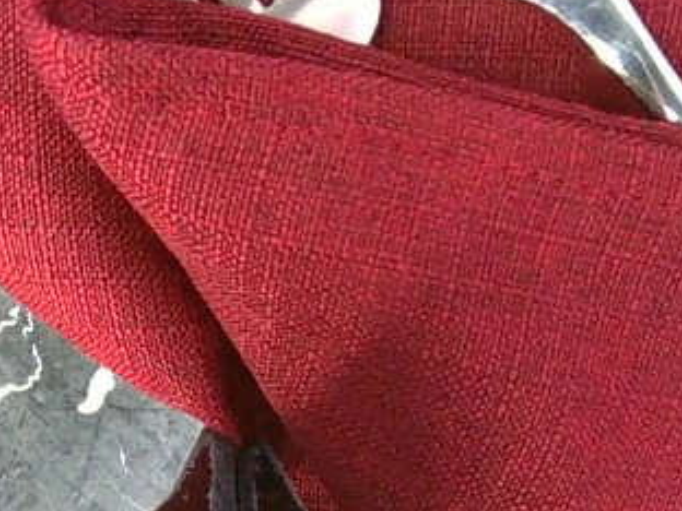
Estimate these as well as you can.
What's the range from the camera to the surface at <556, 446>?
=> 12.4 cm
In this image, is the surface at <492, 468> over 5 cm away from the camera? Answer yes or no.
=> yes
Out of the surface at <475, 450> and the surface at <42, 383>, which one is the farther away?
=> the surface at <42, 383>
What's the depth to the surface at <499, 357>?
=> 12.2 cm
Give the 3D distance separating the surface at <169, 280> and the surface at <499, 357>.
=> 4.9 cm
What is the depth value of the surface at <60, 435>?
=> 15.3 cm
